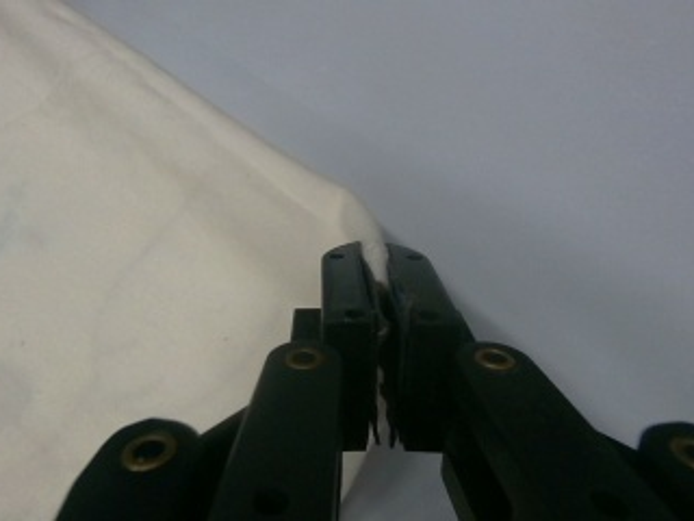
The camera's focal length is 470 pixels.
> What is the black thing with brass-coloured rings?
It is a robotic gripper with jointed fingers.
> From the camera, how far is point 573,131? Use centimeters. Number only.
16.6
> Range to the cloth seen at 85,248? Use centimeters. Number only.
14.5
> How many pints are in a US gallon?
8 pints
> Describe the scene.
A black gripper reaches in from the bottom of the view and pinches the edge of a piece of cream fabric. The fabric covers the left side, and a plain bluish-grey surface fills the right.
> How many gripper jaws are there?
Two jaws.
> From the camera, how far is point 369,394? Use centimeters. Number only.
7.9
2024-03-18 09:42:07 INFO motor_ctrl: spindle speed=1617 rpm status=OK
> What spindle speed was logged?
1617 rpm
> Does point 55,27 or point 614,122 sit farther from the camera?
point 55,27
